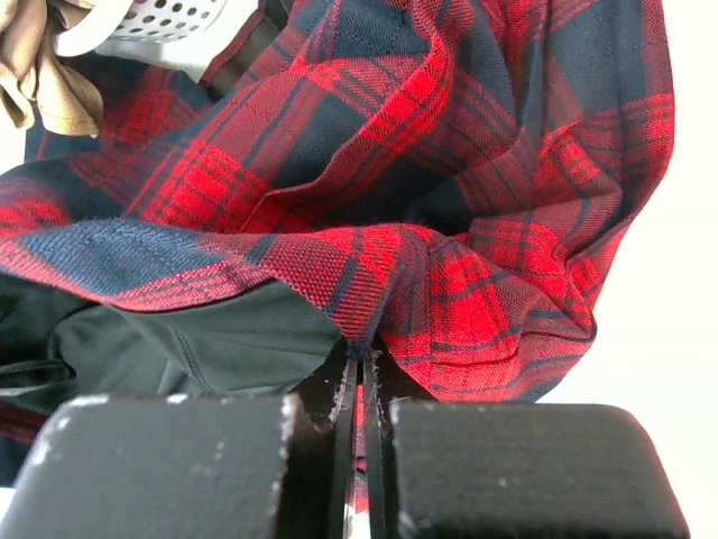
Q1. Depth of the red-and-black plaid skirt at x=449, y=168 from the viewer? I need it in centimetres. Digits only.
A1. 20.1

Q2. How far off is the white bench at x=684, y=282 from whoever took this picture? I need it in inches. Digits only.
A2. 8.0

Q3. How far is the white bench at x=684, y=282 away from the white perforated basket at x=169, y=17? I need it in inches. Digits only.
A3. 11.2

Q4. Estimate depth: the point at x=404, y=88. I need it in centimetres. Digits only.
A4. 18.2

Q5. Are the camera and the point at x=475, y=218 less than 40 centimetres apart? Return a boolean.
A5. True

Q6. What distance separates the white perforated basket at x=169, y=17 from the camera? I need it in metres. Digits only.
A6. 0.230

